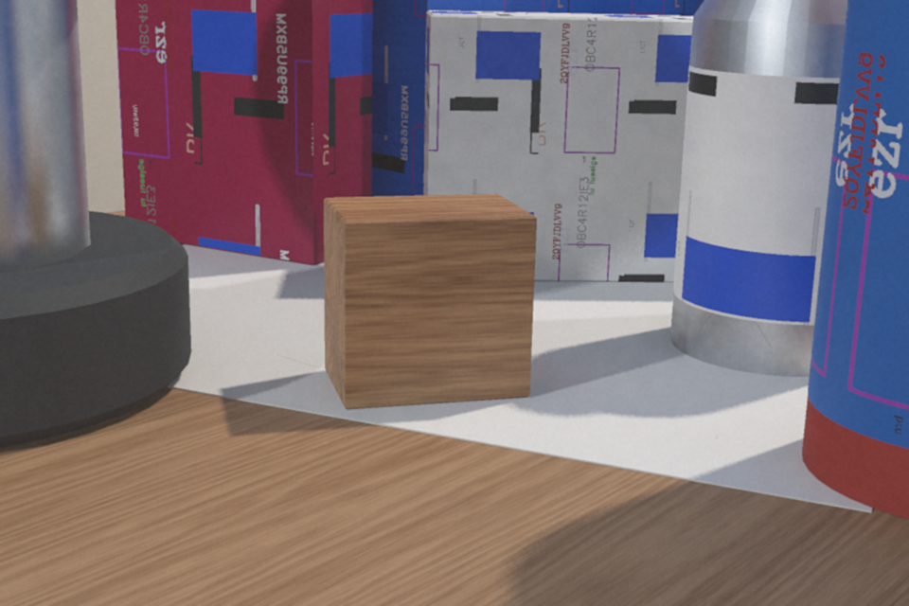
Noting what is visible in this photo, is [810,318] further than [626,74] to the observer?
No

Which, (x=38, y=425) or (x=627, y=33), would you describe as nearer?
(x=38, y=425)

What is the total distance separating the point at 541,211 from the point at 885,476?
0.656 feet

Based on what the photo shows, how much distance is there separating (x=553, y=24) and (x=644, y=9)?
0.504 ft

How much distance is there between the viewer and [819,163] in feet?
1.070

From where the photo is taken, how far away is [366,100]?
0.469 m

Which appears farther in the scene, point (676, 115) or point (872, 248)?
point (676, 115)

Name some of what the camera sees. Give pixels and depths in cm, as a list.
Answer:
- block (428, 298): 30.5 cm

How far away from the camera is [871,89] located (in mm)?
246

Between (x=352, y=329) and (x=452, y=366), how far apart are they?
28mm

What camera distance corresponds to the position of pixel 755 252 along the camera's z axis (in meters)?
0.336

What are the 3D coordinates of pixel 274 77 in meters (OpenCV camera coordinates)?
(-0.065, -0.082, 0.445)

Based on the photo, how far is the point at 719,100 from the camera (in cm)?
33.5

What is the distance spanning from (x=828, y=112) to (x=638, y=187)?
0.379 feet

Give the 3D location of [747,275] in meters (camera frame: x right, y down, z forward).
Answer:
(0.080, -0.008, 0.338)

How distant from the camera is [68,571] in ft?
0.735

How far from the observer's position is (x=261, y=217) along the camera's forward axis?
46.2 centimetres

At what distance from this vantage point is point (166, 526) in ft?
0.796
